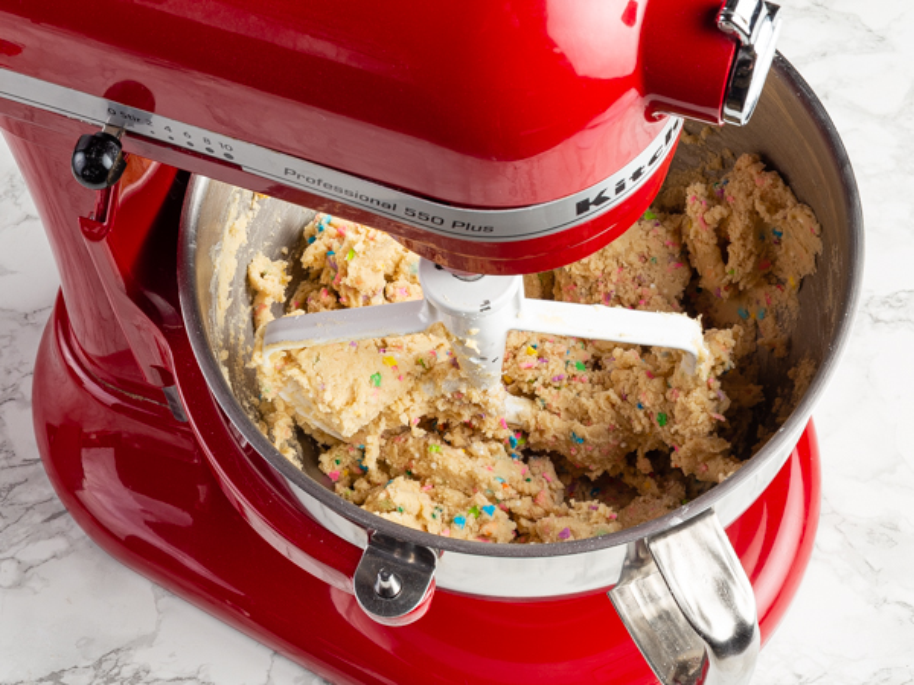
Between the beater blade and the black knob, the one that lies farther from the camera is the beater blade.
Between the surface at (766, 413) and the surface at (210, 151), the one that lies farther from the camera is the surface at (766, 413).
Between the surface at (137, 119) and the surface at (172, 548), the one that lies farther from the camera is the surface at (172, 548).
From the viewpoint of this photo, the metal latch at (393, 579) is 51 centimeters away.
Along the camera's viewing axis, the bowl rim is 49 centimeters out.
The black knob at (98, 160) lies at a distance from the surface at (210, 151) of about 3 centimeters.
